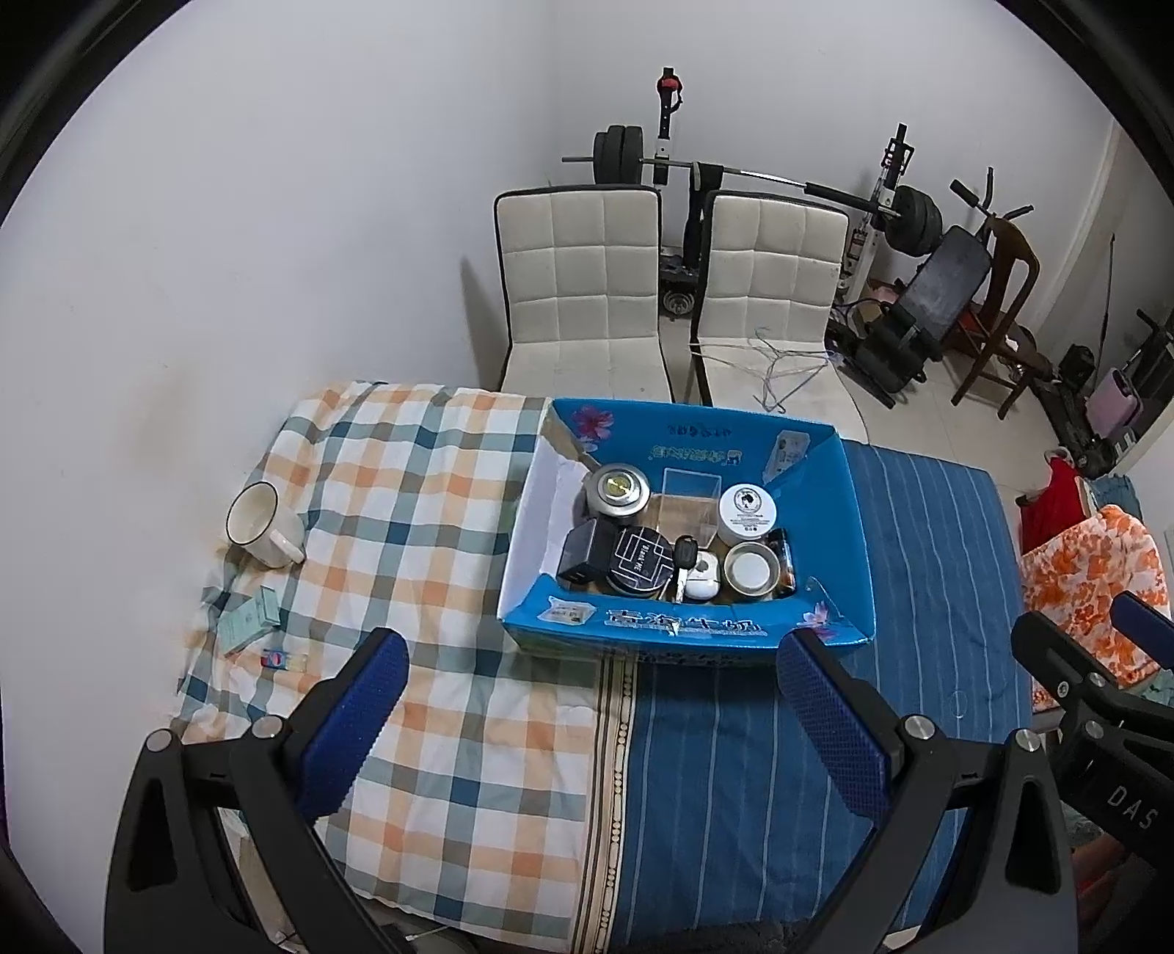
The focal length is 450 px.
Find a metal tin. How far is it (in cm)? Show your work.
Pixel: (617, 488)
Edge pixels: (585, 493), (650, 493)
Span in pixels = 650 - 585 = 65 px
Real span ≈ 7.0 cm
Distance from the camera = focal length × real span / span in pixels = 450 × 7.0 / 65 = 48.5 cm
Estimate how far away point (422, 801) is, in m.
0.366
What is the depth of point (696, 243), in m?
1.744
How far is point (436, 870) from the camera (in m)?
0.324
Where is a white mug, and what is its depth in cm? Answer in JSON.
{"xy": [258, 525], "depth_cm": 48.1}
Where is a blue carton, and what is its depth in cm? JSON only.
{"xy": [792, 459], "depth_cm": 49.2}
